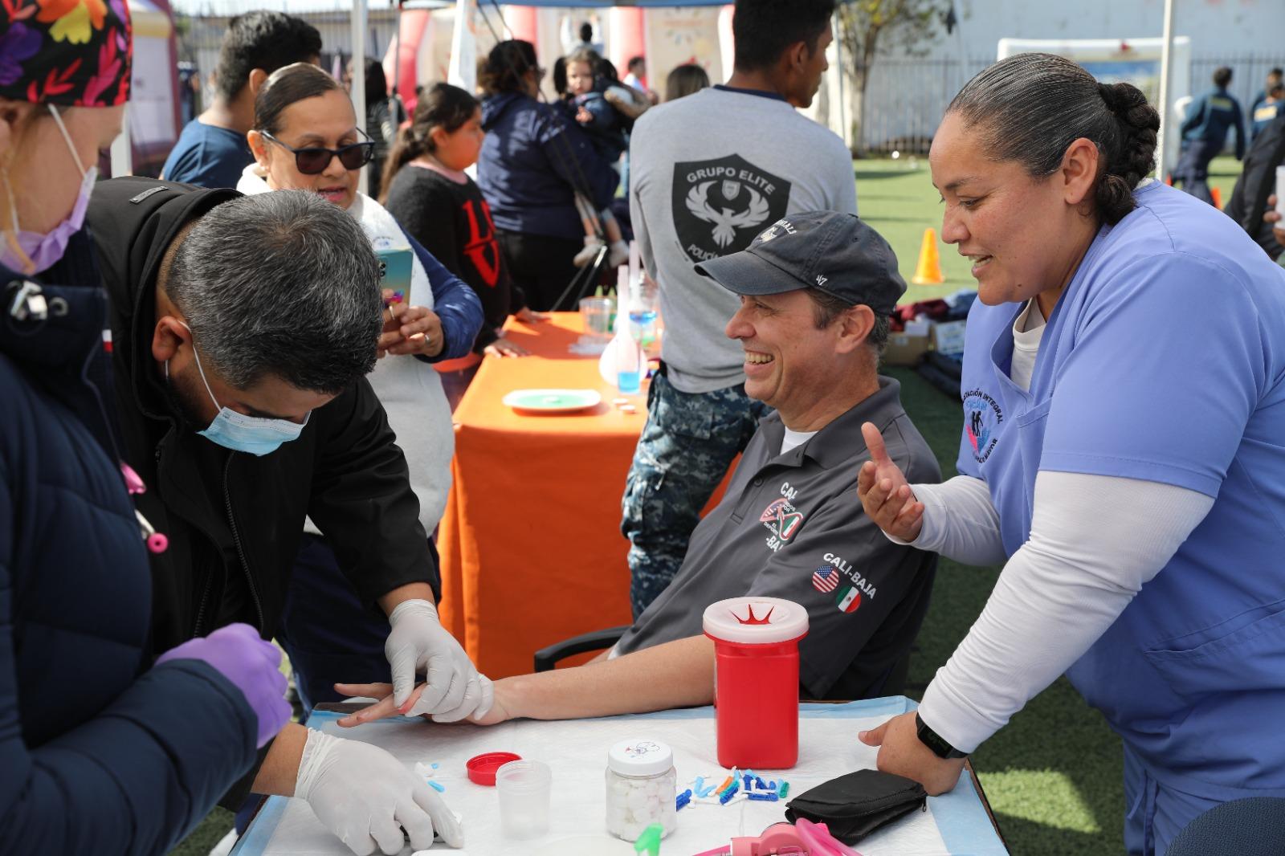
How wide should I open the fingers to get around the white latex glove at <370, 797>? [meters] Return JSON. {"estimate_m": 0.09}
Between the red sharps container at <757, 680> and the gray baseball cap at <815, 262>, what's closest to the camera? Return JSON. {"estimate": "red sharps container"}
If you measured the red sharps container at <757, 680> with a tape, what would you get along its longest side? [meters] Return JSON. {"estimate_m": 0.17}
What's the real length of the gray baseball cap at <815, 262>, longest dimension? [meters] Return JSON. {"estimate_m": 0.25}
